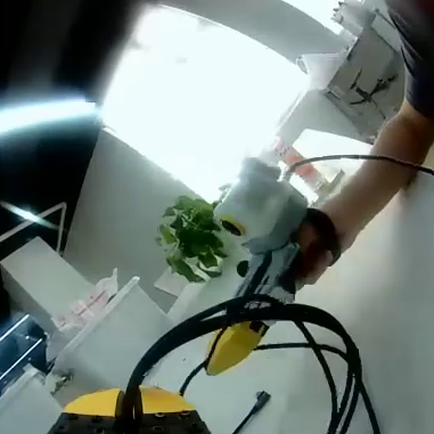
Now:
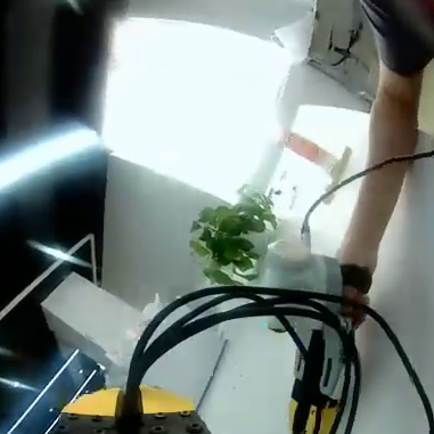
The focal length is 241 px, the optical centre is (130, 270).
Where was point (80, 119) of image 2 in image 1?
[83, 88]
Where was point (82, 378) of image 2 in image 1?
[28, 344]
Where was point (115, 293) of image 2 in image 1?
[73, 263]
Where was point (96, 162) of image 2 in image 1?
[87, 133]
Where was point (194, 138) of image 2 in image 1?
[190, 132]
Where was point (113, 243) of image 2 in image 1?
[83, 215]
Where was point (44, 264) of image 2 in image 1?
[12, 223]
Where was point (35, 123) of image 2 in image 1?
[39, 80]
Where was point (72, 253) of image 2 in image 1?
[42, 217]
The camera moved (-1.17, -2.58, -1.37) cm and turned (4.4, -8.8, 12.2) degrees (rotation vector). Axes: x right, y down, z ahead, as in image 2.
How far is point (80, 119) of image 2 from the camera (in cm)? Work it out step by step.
Match in image 1: (83, 88)
Lens distortion: too large to triangulate
Depth ≈ 234.3 cm
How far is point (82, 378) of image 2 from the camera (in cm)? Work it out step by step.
Match in image 1: (28, 344)
Lens distortion: too large to triangulate
Depth ≈ 492.3 cm
